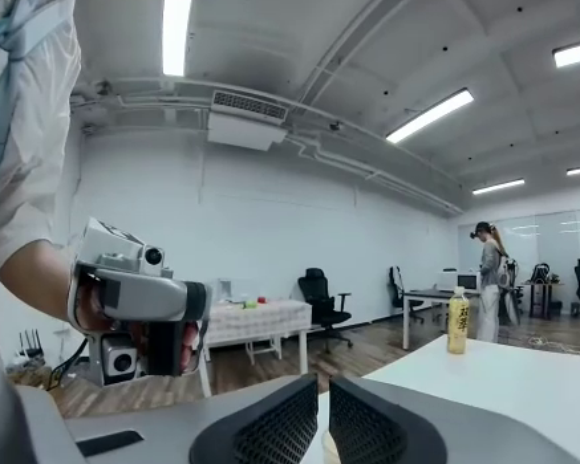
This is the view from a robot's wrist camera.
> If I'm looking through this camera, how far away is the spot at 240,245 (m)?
2.494
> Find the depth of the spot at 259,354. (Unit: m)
2.062
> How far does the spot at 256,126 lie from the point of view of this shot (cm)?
224.3
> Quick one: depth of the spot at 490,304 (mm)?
1238
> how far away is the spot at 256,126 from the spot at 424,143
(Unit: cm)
293.1
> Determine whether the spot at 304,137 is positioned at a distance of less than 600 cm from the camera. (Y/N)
Y.
